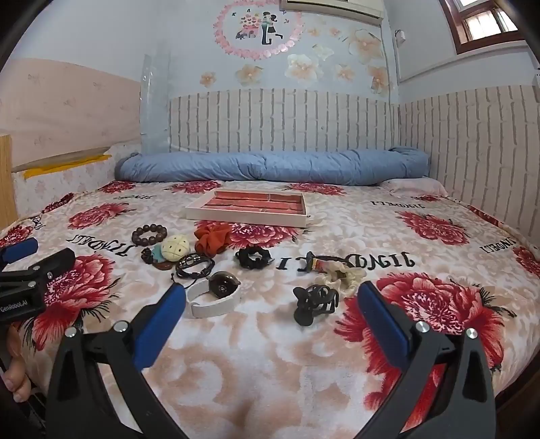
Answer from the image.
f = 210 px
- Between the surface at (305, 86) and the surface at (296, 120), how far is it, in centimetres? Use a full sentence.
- The distance from the surface at (296, 120) to the surface at (305, 86) is 28.0 cm.
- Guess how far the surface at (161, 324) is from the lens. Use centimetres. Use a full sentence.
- The surface at (161, 324) appears at a camera distance of 7.5 cm.
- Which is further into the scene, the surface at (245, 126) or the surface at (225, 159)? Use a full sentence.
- Given the surface at (245, 126) and the surface at (225, 159), the farther one from the lens is the surface at (245, 126).
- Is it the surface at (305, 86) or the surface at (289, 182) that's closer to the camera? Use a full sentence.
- Comparing the surface at (305, 86) with the surface at (289, 182), the nearer to the camera is the surface at (289, 182).
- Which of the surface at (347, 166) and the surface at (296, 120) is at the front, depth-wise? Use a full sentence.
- Of the two, the surface at (347, 166) and the surface at (296, 120), the one nearest the camera is the surface at (347, 166).
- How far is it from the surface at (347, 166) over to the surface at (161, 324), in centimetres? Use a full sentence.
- Taking depth into account, the surface at (347, 166) and the surface at (161, 324) are 112.6 cm apart.
